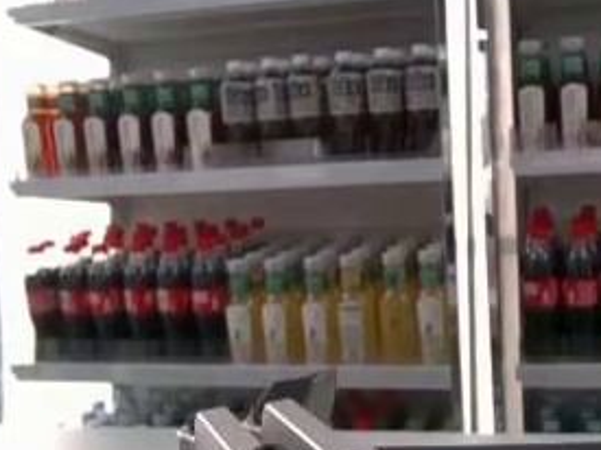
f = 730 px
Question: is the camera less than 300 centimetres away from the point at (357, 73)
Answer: yes

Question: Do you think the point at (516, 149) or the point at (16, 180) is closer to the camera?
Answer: the point at (516, 149)

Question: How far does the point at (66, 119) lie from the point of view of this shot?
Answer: 153 centimetres

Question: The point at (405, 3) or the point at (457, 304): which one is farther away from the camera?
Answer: the point at (405, 3)

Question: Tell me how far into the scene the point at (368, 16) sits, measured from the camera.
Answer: 150 centimetres

